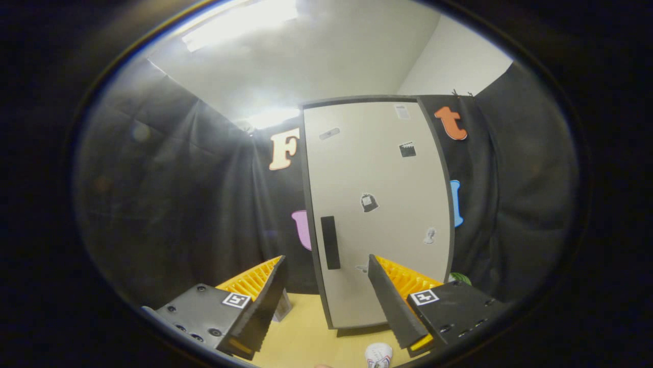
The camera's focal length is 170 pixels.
Question: please estimate depth for the dark vertical handle located at (330, 242)
(Unit: millimetres)
Answer: 366 mm

Question: I'm checking: the spot at (208, 245) further than 300 mm from the camera?
Answer: yes

Question: I'm trying to figure out if the tall shoe cabinet located at (377, 205) or the spot at (426, 78) is closer to the camera. Which?
Answer: the tall shoe cabinet located at (377, 205)

Question: please estimate depth for the spot at (297, 298)
(Unit: millimetres)
Answer: 737 mm

